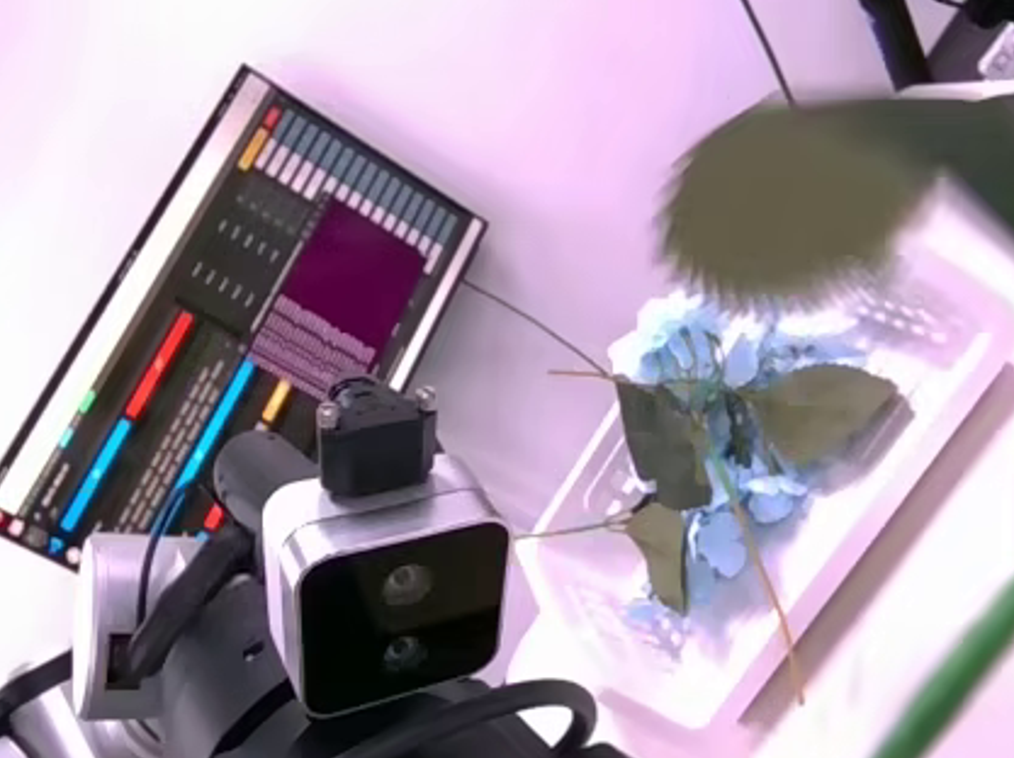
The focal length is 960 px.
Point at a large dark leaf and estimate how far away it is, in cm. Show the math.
Position in the image: (662, 443)
Opposite edges: (653, 388), (677, 509)
Size in the image = √((677 − 653)² + (509 − 388)²) = 123 px
True size ≈ 9.3 cm
Depth = focal length × true size ÷ size in the image = 960 × 9.3 ÷ 123 = 72.6 cm
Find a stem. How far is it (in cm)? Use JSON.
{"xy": [747, 528], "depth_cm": 73.5}
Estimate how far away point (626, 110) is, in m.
2.266
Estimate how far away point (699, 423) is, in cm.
71.8
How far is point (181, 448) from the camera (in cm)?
194.1
